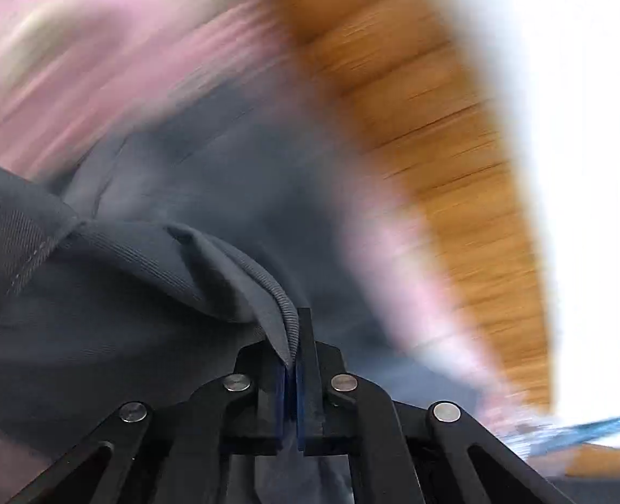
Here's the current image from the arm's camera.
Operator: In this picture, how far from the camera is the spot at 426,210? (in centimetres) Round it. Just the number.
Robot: 53
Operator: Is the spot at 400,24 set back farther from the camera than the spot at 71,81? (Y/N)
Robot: Y
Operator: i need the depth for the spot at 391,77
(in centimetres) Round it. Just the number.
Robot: 40
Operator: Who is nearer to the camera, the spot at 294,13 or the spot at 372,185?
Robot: spot at 294,13
